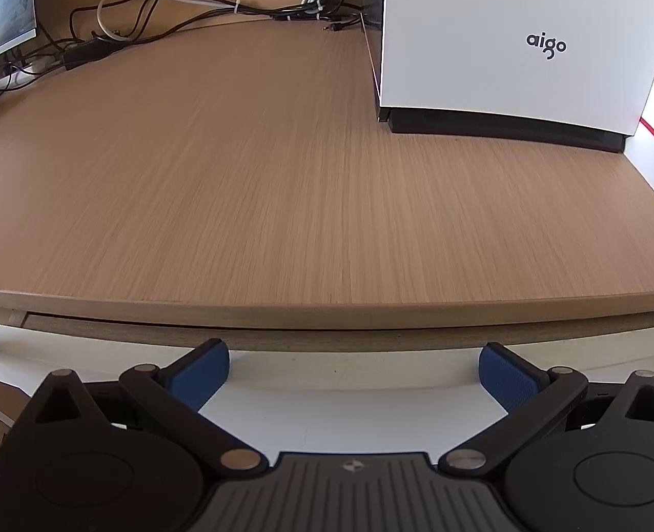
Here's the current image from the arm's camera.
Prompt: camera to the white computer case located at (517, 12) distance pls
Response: 18.1cm

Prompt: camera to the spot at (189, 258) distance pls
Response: 17.7cm

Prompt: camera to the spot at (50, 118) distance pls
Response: 32.9cm

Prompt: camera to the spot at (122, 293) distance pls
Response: 16.2cm

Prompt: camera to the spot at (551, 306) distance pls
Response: 14.2cm

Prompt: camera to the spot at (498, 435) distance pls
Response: 6.1cm

